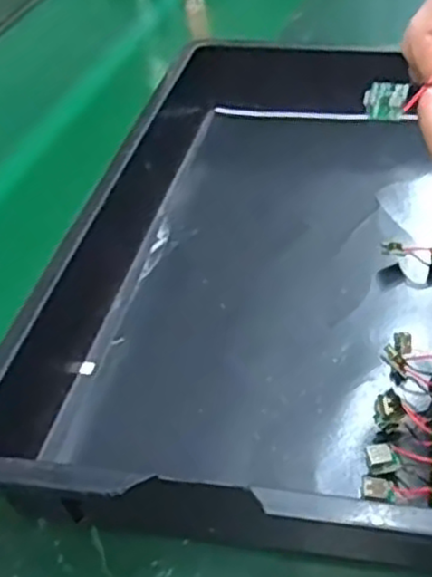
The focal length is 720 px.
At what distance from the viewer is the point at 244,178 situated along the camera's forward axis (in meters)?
0.744

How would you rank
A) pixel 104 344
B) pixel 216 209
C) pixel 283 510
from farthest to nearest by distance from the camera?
pixel 216 209
pixel 104 344
pixel 283 510

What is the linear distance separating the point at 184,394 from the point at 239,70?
16.69 inches

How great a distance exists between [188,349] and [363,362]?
134mm

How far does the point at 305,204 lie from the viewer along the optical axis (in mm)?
687

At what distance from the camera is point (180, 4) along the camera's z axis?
1634 mm

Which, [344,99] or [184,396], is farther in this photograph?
[344,99]

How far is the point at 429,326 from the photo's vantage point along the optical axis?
1.779 ft

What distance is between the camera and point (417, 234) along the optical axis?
0.627 m

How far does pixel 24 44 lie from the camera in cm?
101.6

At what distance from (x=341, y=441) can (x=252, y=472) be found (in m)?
0.062

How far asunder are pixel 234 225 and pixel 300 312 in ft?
0.454

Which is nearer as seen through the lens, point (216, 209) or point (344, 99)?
point (216, 209)

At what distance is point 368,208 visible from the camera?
663mm

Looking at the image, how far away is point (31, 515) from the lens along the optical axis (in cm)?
46.1

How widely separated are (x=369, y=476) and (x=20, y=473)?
0.658 feet

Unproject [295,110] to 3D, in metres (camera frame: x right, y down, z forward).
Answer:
(0.091, -0.196, 0.818)

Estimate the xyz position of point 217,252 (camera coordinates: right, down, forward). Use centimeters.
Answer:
(0.3, -3.0, 63.9)

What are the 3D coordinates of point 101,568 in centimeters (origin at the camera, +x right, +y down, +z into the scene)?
(-6.8, 16.9, 42.9)

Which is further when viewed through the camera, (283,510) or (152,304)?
(152,304)

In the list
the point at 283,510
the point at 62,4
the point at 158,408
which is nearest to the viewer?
the point at 283,510

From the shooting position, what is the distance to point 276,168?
2.469ft

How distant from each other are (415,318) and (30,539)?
0.318m
